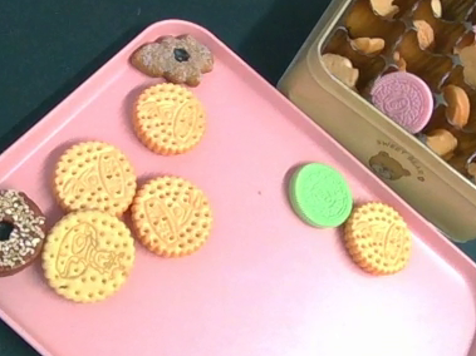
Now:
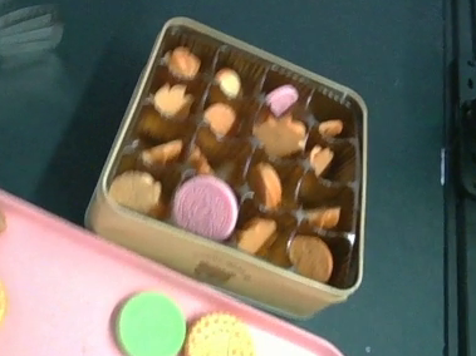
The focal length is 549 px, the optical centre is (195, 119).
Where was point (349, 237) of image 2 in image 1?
out of view
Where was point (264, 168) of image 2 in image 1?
[456, 89]
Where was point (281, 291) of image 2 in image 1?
[451, 202]
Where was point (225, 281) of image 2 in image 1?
[395, 180]
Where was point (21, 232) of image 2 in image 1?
[225, 77]
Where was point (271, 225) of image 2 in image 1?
[454, 141]
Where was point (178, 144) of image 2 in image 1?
[382, 42]
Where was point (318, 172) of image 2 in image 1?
out of view
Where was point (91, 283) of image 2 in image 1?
[274, 140]
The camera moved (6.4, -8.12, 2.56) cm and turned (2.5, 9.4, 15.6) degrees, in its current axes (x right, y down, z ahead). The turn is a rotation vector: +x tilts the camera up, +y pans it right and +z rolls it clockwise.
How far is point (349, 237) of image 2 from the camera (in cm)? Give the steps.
Match in image 1: out of view, so can't triangulate
Depth by eye: about 37.8 cm
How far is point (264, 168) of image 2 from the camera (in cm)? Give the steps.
Match in image 1: (456, 89)
Lens distortion: small
Corrected for the turn = (456, 89) rotated by (-2.5, -9.4, -15.6) degrees = (340, 61)
Shift in y = 61 - 168 = -107 px
Pixels from centre = 61 - 119 = -58 px
Depth = (focal length * move down - pixels from centre * move ahead) / shift = (549 * (-8.12) - (-58) * 2.56) / (-107) = (-4457.88 - (-148.48)) / (-107) = -4309.4 / (-107) = 40.3 cm
